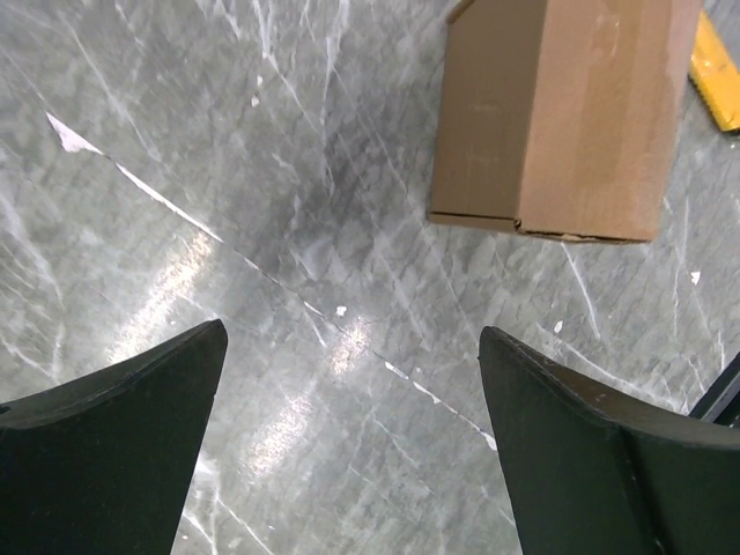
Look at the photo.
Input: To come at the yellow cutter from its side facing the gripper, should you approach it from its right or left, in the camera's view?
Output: left
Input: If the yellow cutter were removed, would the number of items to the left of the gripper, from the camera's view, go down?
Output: no
